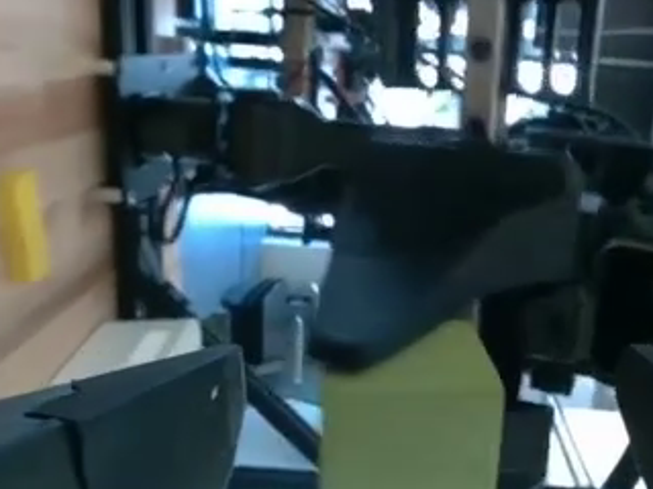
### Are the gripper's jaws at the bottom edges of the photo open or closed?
open

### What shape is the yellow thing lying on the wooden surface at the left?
a long, thin rectangular block

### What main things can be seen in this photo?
dark robot arm parts, gripper fingers, yellow blocks, a wooden surface, cables

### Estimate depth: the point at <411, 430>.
110 millimeters.

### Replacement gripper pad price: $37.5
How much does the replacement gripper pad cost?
The replacement gripper pad costs $37.5.

